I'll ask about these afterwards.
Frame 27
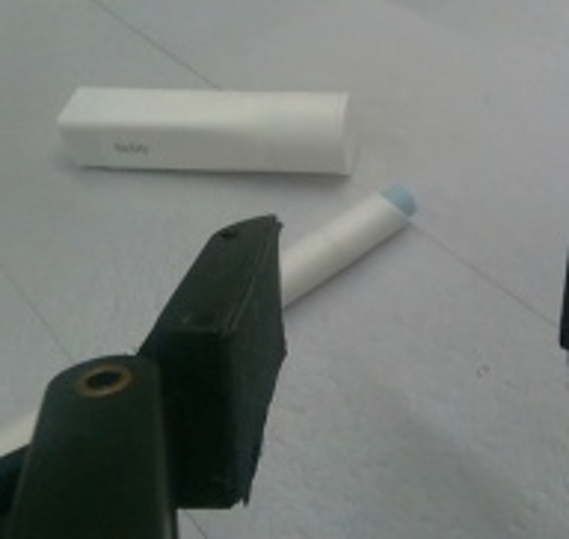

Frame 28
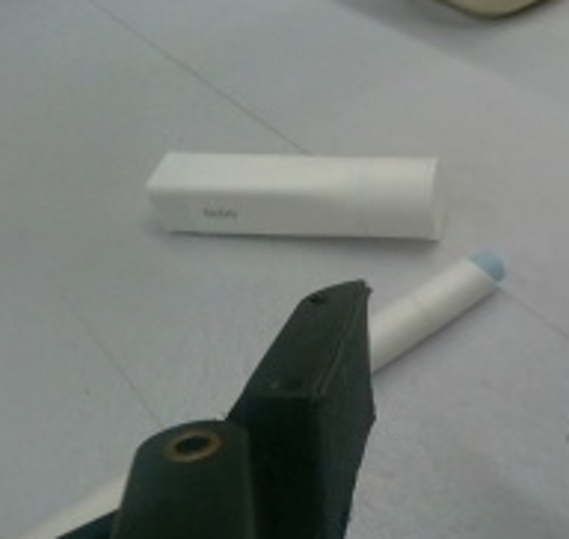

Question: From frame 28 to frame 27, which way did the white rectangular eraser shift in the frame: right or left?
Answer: left

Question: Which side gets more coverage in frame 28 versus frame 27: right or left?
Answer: left

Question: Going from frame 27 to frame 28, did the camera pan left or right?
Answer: left

